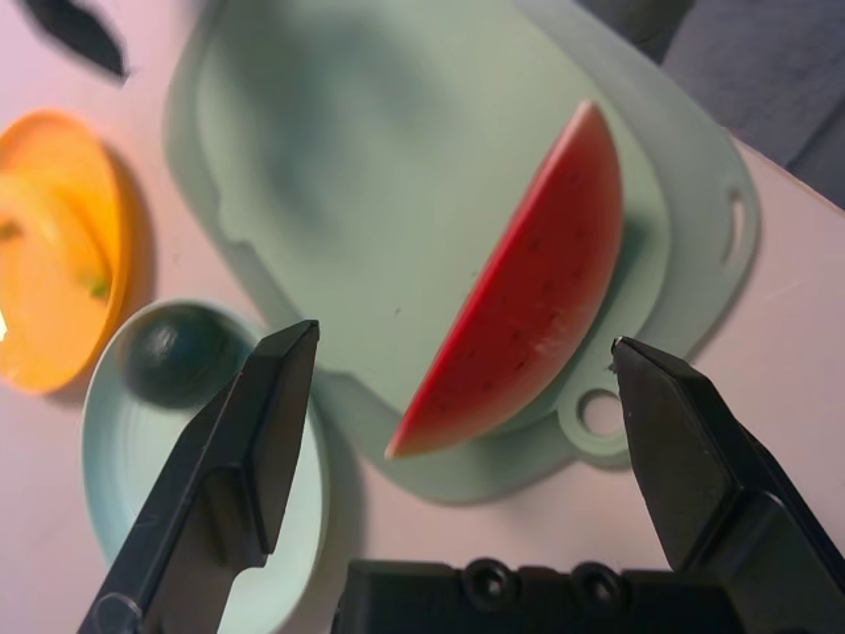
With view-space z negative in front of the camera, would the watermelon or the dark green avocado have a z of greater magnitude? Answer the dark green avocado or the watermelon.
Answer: the dark green avocado
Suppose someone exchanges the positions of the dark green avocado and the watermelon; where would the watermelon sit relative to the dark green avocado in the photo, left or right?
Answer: left
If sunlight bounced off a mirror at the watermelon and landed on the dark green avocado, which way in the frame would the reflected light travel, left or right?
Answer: left
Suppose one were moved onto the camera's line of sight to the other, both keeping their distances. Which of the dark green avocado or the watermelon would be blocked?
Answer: the dark green avocado
